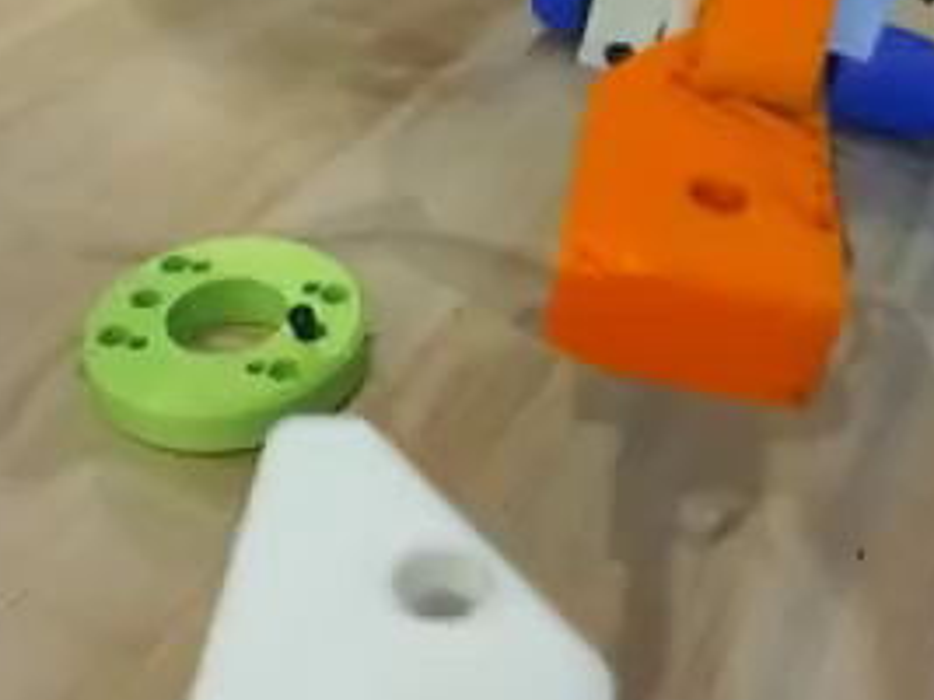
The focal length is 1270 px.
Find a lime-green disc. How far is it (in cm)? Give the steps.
Position in the image: (222, 341)
Edge pixels: (82, 346), (369, 346)
Span in the image = 369 − 82 = 287 px
True span ≈ 8.8 cm
Distance = focal length × true span ÷ span in the image = 1270 × 8.8 ÷ 287 = 38.9 cm
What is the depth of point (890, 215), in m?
0.506
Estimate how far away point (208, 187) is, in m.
0.500
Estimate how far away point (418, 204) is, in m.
0.498
